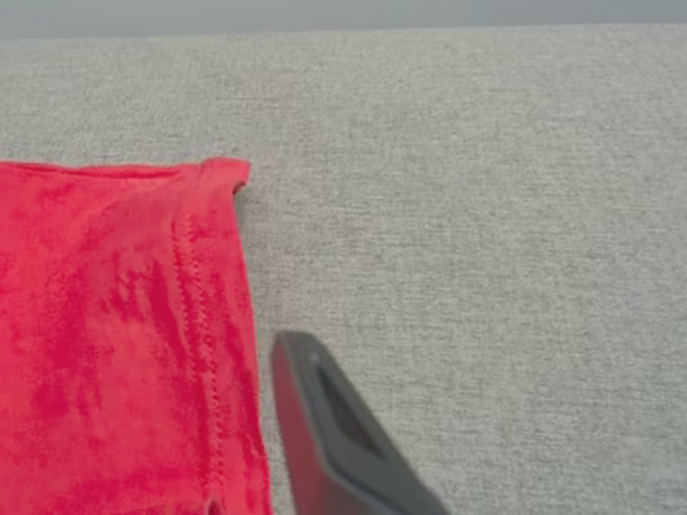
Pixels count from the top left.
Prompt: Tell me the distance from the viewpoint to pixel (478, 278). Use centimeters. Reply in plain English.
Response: It's 25.5 centimeters away.

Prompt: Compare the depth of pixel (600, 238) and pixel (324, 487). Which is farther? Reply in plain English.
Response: Probably pixel (600, 238).

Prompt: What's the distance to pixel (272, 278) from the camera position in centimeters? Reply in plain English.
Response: 24.6 centimeters or so.

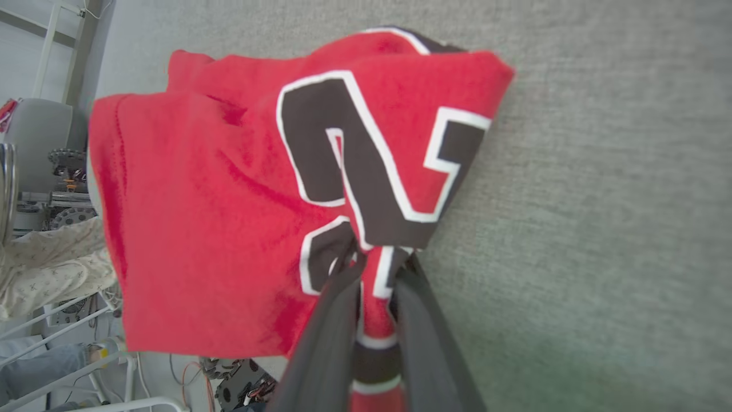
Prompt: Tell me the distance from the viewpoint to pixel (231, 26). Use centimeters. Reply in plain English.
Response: It's 17.5 centimeters away.

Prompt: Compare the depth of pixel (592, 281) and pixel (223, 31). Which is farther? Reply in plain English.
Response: Probably pixel (223, 31).

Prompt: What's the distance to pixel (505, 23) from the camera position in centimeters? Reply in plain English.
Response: 9.0 centimeters or so.

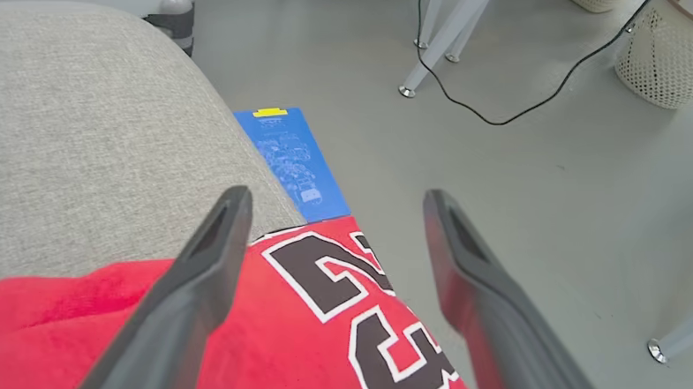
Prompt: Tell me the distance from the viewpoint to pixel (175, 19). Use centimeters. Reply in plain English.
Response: It's 54.8 centimeters away.

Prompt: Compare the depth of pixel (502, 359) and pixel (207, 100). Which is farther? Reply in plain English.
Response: Probably pixel (207, 100).

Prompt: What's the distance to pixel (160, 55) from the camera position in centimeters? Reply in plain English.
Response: 30.5 centimeters or so.

